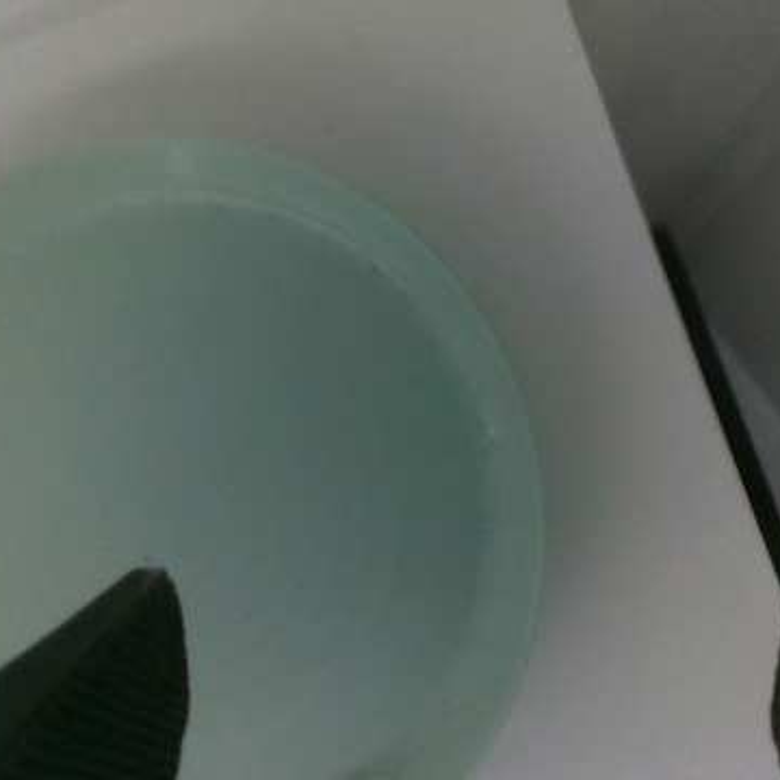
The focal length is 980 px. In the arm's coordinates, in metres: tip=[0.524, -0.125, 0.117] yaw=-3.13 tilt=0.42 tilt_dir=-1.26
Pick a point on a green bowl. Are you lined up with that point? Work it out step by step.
Green bowl: pixel (144, 456)
Spot straight below the gripper: (518, 541)
Gap right in the picture ≈ -0.095 m
Gap up in the picture ≈ 0.020 m
Picture right, in the arm's axes = (cos(yaw), sin(yaw)) = (cos(-3.13), sin(-3.13)) = (-1.000, -0.012)
Picture up, in the arm's axes = (-sin(yaw), cos(yaw)) = (0.012, -1.000)
Move = gap right × picture right + gap up × picture up = -0.095 × (-1.000, -0.012) + 0.020 × (0.012, -1.000) = (0.095, -0.019) m
Goal = tip + move = (0.524, -0.125) + (0.095, -0.019) = (0.619, -0.144) m
Distance to move = √(0.095² + (-0.019)²) = 0.097 m
Lined up (within 0.02 m)? 0.097 ≥ 0.02, so no
